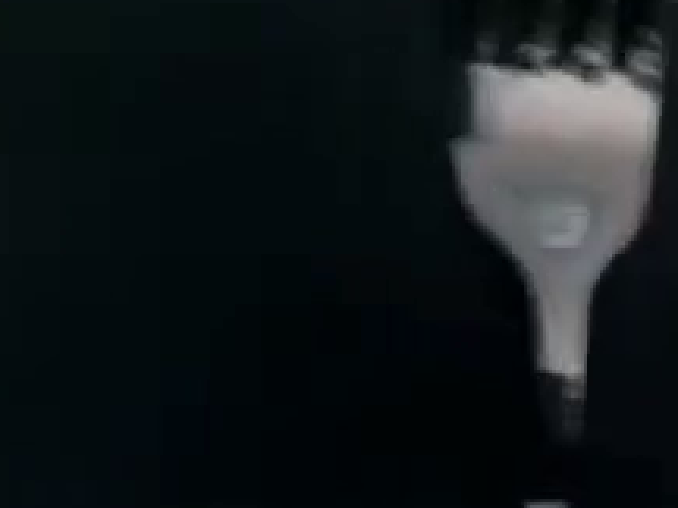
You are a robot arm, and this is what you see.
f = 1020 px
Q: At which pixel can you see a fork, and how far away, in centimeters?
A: column 575, row 98, 10.7cm
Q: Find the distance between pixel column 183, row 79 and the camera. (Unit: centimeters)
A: about 10.8cm
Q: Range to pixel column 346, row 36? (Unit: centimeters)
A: about 10.7cm
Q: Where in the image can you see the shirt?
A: I can't find the shirt in this picture.
